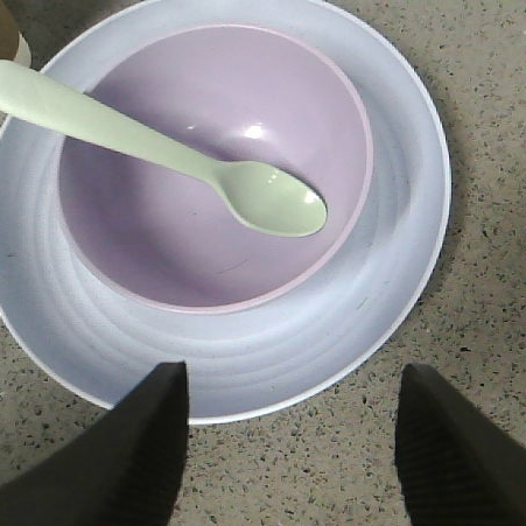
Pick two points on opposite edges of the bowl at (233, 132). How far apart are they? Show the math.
Actual span: about 13.5 cm
Endpoints: (150, 304), (283, 32)
Span in pixels = sqrt((283 - 150)^2 + (304 - 32)^2) = 303 px
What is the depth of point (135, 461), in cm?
8.3
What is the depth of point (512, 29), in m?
0.31
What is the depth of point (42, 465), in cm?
7.8
